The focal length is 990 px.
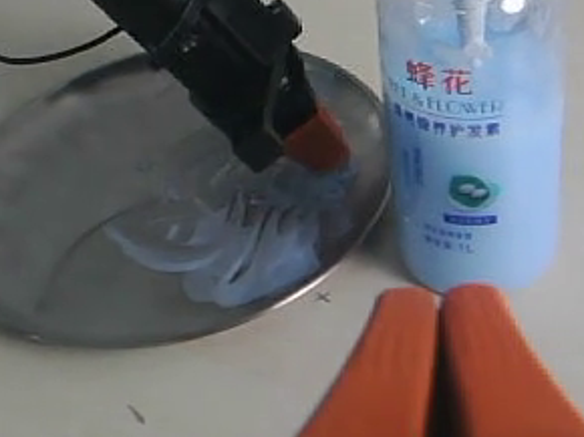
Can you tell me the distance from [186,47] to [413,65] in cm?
11.9

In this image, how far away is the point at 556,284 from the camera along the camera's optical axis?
515mm

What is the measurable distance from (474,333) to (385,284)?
1.422 feet

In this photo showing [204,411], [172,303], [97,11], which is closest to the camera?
[204,411]

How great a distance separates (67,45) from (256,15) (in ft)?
0.945

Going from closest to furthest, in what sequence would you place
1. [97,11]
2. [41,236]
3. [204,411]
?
[204,411] → [41,236] → [97,11]

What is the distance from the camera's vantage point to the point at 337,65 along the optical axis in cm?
65.5

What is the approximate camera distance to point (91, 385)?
51.8cm

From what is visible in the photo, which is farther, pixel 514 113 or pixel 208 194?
pixel 208 194

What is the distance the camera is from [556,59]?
17.19 inches

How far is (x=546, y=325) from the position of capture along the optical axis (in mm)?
498

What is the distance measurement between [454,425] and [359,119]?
0.531m

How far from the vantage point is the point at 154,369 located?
51.9cm

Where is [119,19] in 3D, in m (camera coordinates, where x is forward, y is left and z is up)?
(0.483, 0.082, 0.096)

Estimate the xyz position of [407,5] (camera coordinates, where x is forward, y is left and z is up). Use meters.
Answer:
(0.421, -0.049, 0.092)

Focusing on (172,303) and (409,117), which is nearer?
(409,117)

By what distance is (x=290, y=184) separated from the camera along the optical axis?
1.970ft

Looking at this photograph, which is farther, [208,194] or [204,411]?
[208,194]

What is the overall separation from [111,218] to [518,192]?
0.252 m

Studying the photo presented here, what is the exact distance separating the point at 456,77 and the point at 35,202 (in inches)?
11.96

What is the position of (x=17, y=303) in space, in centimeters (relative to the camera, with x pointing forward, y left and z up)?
(55.9, 14.2, -4.2)

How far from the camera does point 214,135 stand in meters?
0.644

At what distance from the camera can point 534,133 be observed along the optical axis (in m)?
0.445
